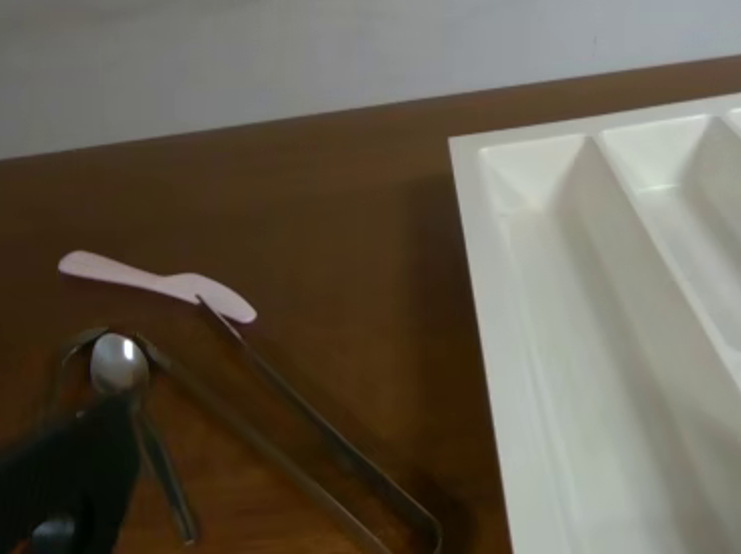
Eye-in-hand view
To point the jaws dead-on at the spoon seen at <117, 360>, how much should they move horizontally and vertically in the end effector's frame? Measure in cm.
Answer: 17.5 centimeters left and 15.8 centimeters down.
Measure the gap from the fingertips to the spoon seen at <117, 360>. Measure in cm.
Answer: 30.8 centimeters.
